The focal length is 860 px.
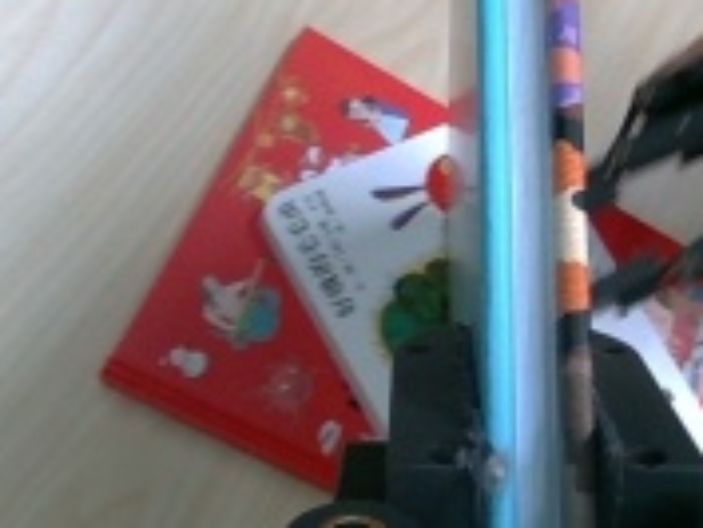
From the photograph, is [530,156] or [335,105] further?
[335,105]

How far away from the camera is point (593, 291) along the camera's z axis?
303mm

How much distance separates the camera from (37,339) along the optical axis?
0.325m

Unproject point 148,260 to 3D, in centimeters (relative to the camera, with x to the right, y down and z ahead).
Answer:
(-7.8, -0.1, 34.5)

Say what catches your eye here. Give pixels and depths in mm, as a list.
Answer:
- book (518, 101): 93 mm

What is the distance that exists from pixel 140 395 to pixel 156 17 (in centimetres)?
16.5

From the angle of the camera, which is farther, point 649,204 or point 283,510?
point 649,204

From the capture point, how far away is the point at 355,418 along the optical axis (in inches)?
13.03

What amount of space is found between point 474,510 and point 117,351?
10.24 inches

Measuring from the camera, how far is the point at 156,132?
36.5 centimetres

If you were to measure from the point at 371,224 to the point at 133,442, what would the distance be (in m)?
0.123

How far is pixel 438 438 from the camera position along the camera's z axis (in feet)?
0.272

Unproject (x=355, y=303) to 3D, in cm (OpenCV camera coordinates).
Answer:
(0.2, 1.6, 33.3)

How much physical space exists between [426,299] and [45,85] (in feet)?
0.570

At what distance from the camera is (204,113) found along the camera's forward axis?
37.3 centimetres

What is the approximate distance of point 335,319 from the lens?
329 millimetres

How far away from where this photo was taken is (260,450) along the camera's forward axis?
1.050ft
